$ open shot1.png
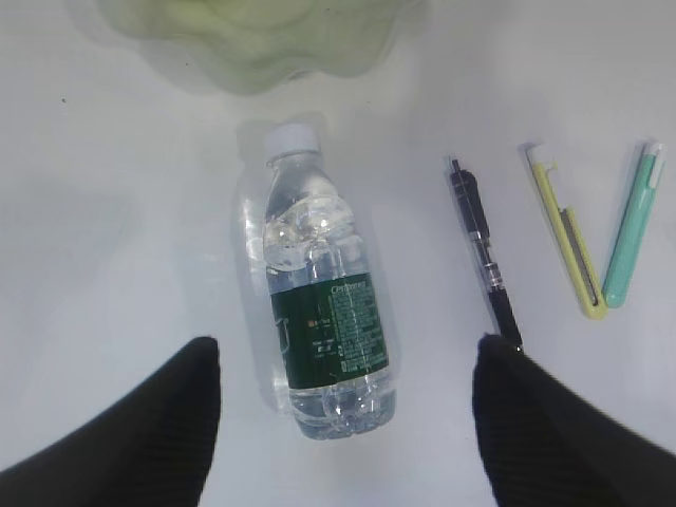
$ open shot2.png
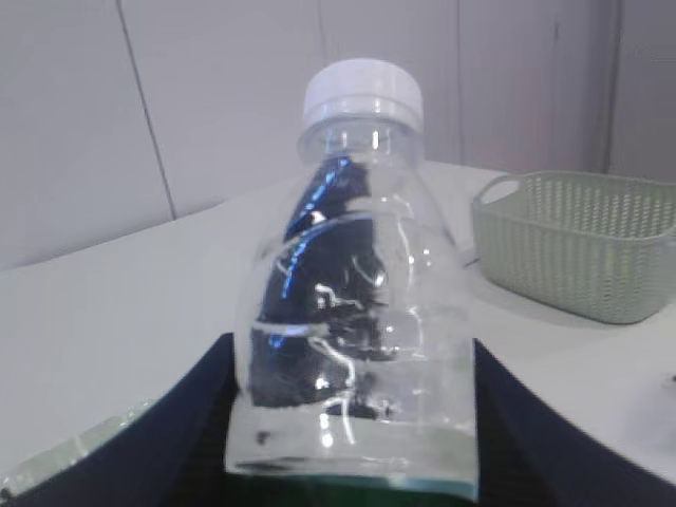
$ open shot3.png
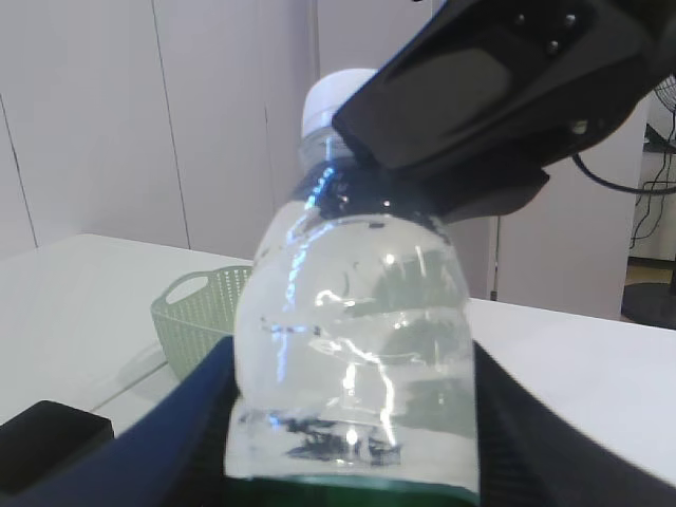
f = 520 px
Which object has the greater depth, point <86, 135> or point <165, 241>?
point <165, 241>
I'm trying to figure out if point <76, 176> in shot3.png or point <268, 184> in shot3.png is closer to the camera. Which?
point <76, 176> in shot3.png
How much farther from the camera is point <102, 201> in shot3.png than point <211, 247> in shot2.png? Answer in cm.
33.5 cm
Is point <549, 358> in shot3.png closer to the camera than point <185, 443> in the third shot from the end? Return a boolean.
false
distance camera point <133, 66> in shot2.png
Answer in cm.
89.8 cm
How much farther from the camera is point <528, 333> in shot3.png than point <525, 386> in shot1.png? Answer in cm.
55.2 cm
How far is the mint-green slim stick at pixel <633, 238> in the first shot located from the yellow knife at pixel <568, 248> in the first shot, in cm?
5.0 cm
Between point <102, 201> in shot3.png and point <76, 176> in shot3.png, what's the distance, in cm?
8.3 cm
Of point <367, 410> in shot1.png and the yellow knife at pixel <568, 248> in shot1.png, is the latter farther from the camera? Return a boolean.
true
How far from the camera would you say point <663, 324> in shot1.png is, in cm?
37.5 cm
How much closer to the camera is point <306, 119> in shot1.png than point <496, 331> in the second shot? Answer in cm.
15.9 cm
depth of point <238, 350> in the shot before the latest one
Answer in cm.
10.4 cm
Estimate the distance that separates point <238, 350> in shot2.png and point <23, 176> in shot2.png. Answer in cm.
89.7 cm
